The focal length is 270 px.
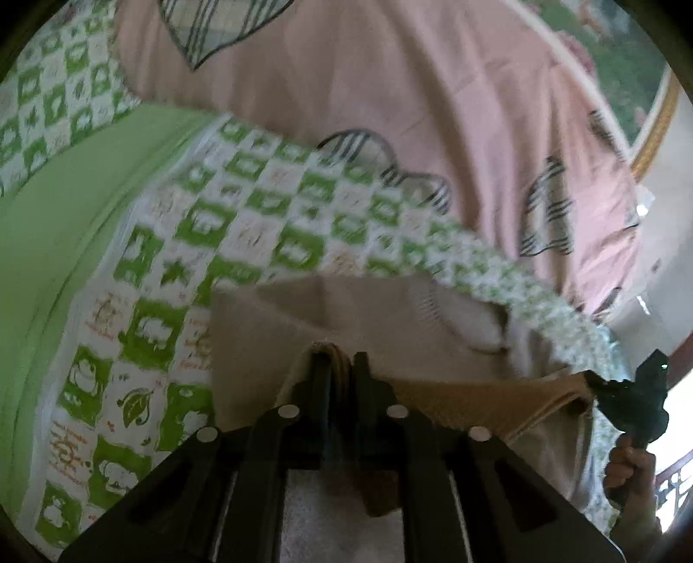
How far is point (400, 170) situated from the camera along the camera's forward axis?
315 millimetres

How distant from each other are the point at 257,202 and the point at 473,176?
280 millimetres

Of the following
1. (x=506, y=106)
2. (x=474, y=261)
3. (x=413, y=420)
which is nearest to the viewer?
(x=413, y=420)

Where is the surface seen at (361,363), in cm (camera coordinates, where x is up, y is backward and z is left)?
(-3.0, -10.7, -0.8)

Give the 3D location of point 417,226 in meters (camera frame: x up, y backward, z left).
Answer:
(0.077, -0.307, -0.092)

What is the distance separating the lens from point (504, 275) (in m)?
0.375

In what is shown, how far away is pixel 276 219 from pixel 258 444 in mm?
193

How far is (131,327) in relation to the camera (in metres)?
0.129

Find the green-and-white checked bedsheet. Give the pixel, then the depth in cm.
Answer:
(243,208), 21.1 cm

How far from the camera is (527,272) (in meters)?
0.427

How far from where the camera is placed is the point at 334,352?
11.6cm

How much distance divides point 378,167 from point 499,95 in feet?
0.631

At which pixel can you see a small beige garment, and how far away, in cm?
[277,329], 15.6 cm

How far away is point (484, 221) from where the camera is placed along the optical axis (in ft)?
1.198

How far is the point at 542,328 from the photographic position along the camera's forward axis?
0.346m

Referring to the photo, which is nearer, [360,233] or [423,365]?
[423,365]

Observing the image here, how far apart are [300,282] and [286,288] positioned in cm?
1.3

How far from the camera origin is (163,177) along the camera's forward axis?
7.20 inches

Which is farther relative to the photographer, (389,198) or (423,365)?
(389,198)
